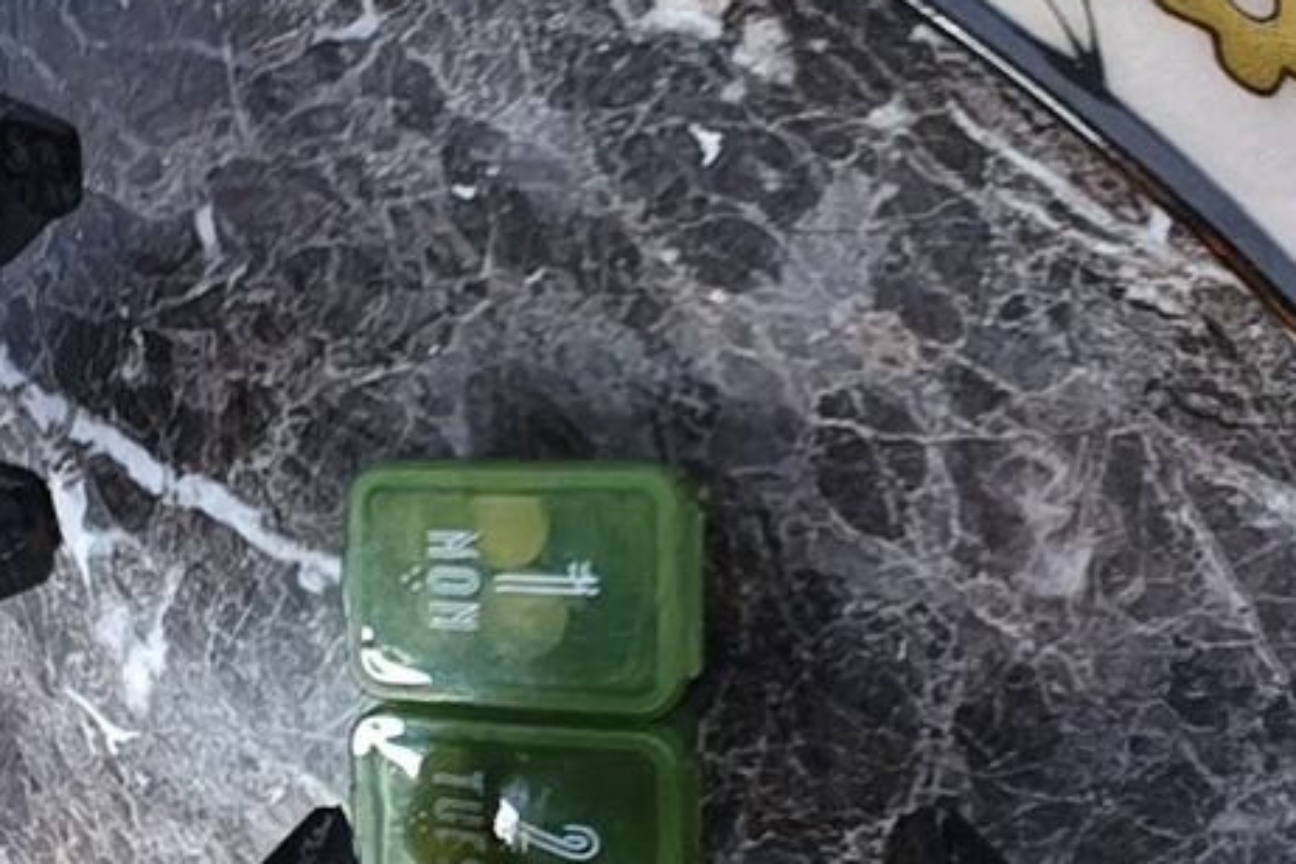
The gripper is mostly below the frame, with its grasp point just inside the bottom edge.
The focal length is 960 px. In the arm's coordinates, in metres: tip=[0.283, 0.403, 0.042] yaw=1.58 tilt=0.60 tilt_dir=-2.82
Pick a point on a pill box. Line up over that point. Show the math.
Pill box: pixel (523, 736)
Where the gripper would land: (638, 847)
Offset right in the picture ≈ -0.013 m
Offset up in the picture ≈ 0.012 m
Picture right, in the arm's axes = (cos(yaw), sin(yaw)) = (cos(1.58), sin(1.58)) = (-0.009, 1.000)
Picture up, in the arm's axes = (-sin(yaw), cos(yaw)) = (-1.000, -0.009)
Move = offset right × picture right + offset up × picture up = -0.013 × (-0.009, 1.000) + 0.012 × (-1.000, -0.009) = (-0.012, -0.013) m
Target = tip + move = (0.283, 0.403) + (-0.012, -0.013) = (0.271, 0.390) m
Length of the move = √((-0.012)² + (-0.013)²) = 0.018 m
Lined up already (within 0.02 m)? 0.018 < 0.02, so yes
